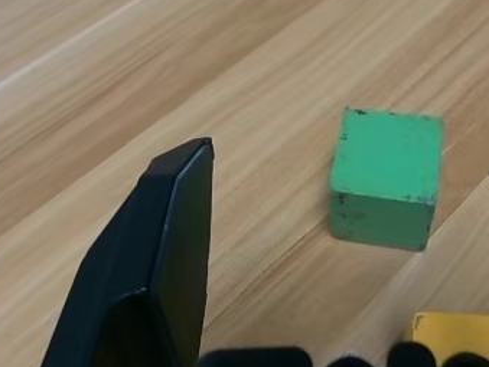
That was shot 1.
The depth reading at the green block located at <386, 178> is 0.209 m.
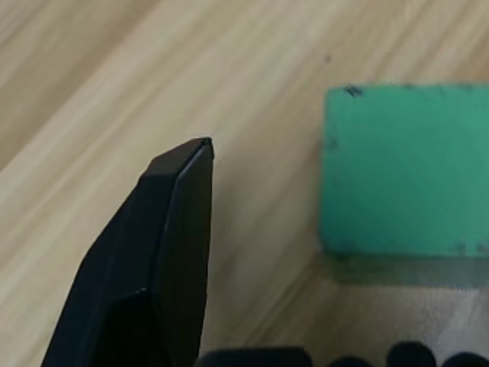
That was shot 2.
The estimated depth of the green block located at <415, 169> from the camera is 0.123 m.
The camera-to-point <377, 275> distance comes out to 0.142 m.
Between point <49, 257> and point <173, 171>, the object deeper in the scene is point <49, 257>.
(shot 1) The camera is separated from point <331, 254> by 0.238 m.
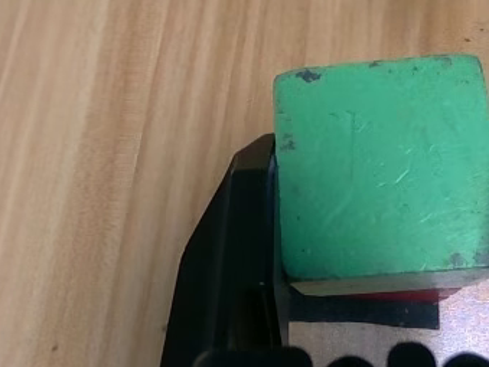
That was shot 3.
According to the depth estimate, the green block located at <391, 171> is 0.105 m from the camera.
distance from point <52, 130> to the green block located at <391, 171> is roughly 0.147 m
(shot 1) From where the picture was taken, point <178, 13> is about 0.324 m away.
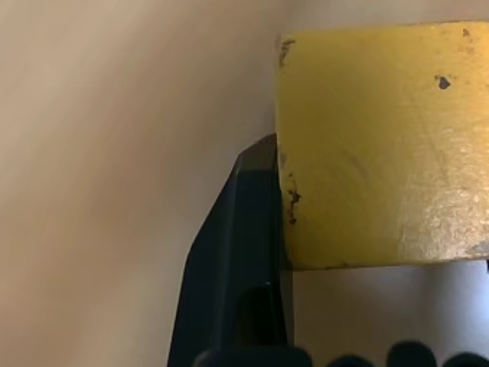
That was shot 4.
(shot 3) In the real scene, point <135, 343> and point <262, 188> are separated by 0.106 m, point to point.
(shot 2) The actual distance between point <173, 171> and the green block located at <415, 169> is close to 0.054 m.
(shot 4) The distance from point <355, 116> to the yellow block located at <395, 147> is 0.009 m.
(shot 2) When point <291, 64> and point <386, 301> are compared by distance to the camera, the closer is point <386, 301>.
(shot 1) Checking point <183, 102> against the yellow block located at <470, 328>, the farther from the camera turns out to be point <183, 102>.
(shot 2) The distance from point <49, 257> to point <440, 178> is 0.115 m.
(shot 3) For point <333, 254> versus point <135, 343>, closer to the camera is point <333, 254>.
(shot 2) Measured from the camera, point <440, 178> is 0.122 m away.
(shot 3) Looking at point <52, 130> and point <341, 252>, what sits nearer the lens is point <341, 252>.
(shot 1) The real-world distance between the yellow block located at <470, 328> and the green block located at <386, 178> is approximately 0.059 m.
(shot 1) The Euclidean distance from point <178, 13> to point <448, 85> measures 0.157 m.
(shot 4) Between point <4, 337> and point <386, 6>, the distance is 0.141 m.
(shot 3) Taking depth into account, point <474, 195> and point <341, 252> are 0.027 m apart.
